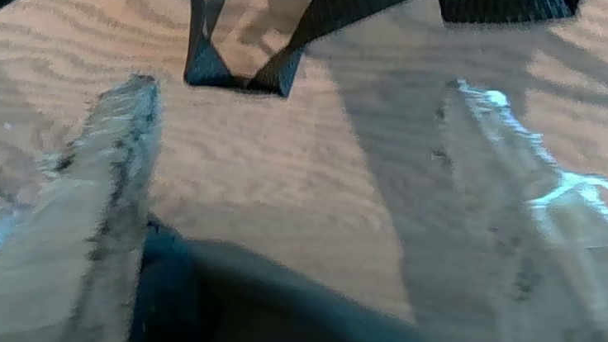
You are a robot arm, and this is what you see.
Query: From the camera's point of view, is pixel (21, 159) or pixel (101, 16) farther away?
Result: pixel (21, 159)
Query: how far away is pixel (419, 207) from the camera in this shot
Use inches.
Result: 14.6
Query: Pixel (313, 128) — depth in inches?
Result: 13.3
Query: Give the depth of pixel (375, 127) relative to the camera. Use inches.
Result: 12.8
Query: Tell me how far into the scene pixel (117, 1) sits, measured from the camera. Use inches.
Result: 11.8
